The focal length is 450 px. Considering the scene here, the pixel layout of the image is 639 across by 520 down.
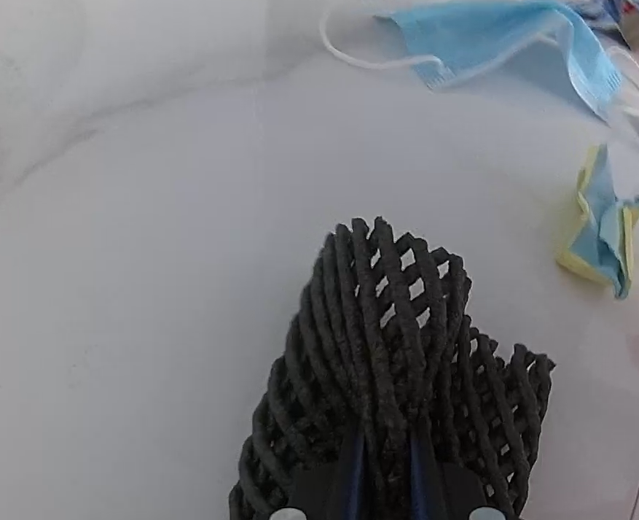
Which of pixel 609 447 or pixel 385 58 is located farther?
pixel 385 58

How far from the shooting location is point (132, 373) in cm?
14.2

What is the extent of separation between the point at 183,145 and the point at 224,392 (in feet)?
0.362

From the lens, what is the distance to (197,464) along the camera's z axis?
0.422 feet

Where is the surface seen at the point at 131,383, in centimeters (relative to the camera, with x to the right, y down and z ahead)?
(-6.5, 3.9, 14.0)

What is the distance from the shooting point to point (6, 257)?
0.530 ft

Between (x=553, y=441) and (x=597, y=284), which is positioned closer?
(x=553, y=441)

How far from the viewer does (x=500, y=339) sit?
0.503 ft

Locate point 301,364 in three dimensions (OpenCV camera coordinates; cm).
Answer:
(-0.5, 2.8, 12.1)

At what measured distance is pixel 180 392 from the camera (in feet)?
0.458

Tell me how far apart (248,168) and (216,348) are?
0.077 m

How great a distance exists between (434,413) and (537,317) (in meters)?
0.072

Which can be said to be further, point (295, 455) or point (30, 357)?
point (30, 357)

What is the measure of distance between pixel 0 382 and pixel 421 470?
6.10 inches

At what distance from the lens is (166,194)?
0.581 ft

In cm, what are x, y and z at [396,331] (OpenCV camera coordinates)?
(2.1, 2.0, 12.3)

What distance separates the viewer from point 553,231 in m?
0.179

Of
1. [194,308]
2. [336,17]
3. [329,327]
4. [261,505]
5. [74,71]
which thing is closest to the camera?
[261,505]

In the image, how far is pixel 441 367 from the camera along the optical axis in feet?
0.391

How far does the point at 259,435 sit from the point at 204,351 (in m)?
0.044

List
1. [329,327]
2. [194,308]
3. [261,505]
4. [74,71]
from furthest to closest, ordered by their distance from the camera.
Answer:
1. [74,71]
2. [194,308]
3. [329,327]
4. [261,505]

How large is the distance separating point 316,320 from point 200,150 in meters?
0.104

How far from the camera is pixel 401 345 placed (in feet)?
0.394
